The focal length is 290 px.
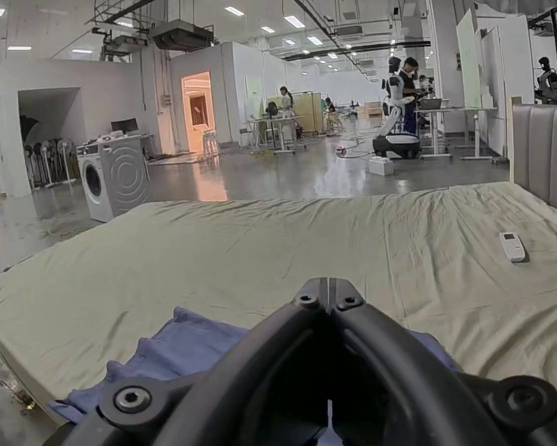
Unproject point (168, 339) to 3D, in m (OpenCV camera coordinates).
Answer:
(-0.224, 0.238, 0.532)

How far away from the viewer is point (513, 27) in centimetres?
170.0

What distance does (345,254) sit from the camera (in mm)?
767

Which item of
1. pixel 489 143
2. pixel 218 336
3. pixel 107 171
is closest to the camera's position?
pixel 218 336

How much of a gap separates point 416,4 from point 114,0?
8.427 metres

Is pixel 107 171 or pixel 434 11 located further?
pixel 434 11

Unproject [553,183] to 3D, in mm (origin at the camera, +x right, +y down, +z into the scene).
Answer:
(885, -74, 626)

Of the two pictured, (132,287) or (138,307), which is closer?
(138,307)

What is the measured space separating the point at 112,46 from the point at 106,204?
6.126 metres

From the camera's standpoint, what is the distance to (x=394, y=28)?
5.848m

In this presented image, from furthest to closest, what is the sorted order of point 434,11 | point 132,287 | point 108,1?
point 108,1 → point 434,11 → point 132,287

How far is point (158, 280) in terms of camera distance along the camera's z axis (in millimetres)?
765

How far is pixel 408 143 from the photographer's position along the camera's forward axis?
367.9 centimetres

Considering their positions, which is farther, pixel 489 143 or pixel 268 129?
pixel 268 129

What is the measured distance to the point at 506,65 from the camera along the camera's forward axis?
211.6 cm

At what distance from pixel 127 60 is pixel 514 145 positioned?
919.5 centimetres

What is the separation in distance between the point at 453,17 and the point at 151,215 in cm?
642.8

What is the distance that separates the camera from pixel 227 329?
556 mm

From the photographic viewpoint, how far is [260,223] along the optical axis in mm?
1082

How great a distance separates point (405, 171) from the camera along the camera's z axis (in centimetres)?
321.4

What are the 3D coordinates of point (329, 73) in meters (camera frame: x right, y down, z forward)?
(1.256, -3.897, 6.685)

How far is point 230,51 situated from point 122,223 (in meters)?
6.926

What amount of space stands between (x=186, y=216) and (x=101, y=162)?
186.1 centimetres
